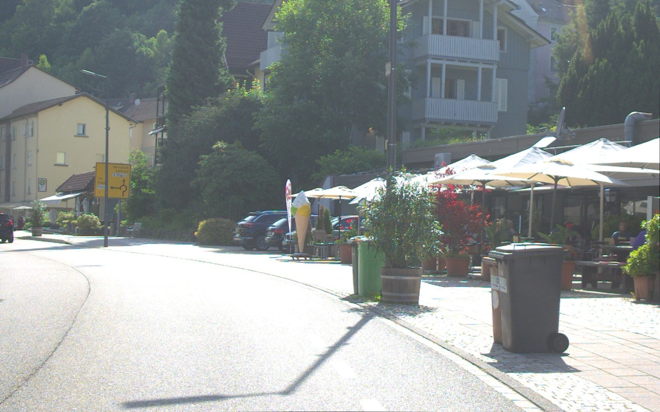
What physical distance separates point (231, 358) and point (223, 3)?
59830 mm

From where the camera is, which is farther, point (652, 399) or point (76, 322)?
point (76, 322)

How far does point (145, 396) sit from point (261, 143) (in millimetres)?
52634

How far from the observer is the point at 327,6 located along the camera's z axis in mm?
56846

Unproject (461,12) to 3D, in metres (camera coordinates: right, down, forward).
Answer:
(7.05, -9.90, 62.00)

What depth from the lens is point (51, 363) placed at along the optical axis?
10.7m

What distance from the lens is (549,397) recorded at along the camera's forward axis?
29.7 feet

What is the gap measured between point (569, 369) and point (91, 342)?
4.99 metres

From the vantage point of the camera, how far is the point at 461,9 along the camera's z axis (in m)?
61.9

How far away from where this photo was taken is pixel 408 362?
1094cm

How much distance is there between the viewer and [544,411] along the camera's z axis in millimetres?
8514

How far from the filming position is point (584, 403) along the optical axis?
8765 millimetres

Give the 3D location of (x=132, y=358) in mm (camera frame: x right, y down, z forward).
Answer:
(-1827, 1462, 11039)

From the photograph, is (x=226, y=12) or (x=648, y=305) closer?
(x=648, y=305)

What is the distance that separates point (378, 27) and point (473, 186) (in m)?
32.2

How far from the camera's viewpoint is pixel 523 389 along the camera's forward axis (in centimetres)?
933

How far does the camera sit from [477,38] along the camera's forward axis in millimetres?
60409

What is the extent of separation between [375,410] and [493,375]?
201 cm

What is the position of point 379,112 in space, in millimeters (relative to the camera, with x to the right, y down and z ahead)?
(2482, -4234, 56302)

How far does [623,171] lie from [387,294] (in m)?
7.89

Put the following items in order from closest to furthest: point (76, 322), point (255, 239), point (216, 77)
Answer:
1. point (76, 322)
2. point (255, 239)
3. point (216, 77)

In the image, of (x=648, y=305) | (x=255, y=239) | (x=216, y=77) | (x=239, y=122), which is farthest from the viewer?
(x=216, y=77)
